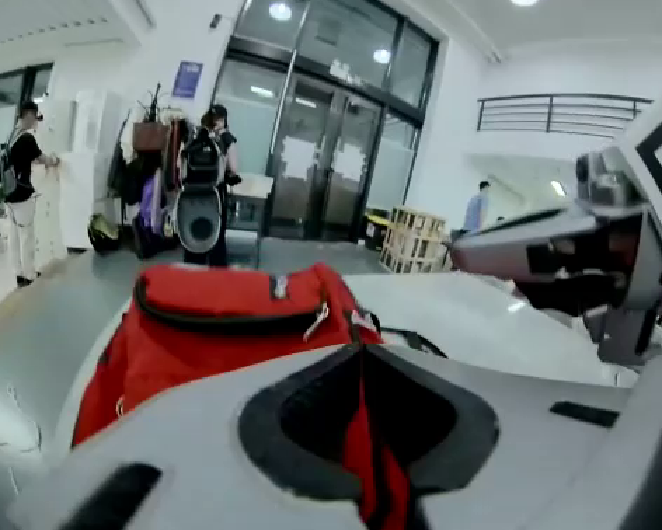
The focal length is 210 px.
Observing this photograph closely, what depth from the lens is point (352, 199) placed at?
139.08 inches

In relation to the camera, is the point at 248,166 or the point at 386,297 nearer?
the point at 386,297

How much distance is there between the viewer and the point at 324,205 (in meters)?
3.39

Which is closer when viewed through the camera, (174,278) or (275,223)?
(174,278)

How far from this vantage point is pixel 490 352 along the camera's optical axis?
1.234 feet

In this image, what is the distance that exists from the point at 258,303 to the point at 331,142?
3.40 meters

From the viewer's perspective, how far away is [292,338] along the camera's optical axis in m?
0.21

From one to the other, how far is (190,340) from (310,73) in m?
3.61

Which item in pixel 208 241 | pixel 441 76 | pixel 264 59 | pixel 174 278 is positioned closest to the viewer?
pixel 174 278

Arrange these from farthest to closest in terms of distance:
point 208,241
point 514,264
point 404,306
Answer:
point 208,241
point 404,306
point 514,264

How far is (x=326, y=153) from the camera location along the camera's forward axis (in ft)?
9.96

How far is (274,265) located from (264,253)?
1.187 feet

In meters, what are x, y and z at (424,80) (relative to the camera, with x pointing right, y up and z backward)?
(1.752, 3.624, -2.992)

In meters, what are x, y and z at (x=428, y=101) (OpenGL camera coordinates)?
(1.818, 3.146, -3.096)

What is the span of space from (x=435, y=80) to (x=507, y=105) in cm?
161.3

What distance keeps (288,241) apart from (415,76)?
394.5 cm

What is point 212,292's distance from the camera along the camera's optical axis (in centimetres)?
20.6

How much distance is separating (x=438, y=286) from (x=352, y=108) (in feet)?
11.12

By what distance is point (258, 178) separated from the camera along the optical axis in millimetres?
2040

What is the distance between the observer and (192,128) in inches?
73.07

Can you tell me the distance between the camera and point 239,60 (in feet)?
6.67

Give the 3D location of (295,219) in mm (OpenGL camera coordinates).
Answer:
(-575, 715, -3307)

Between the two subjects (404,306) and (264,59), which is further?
(264,59)
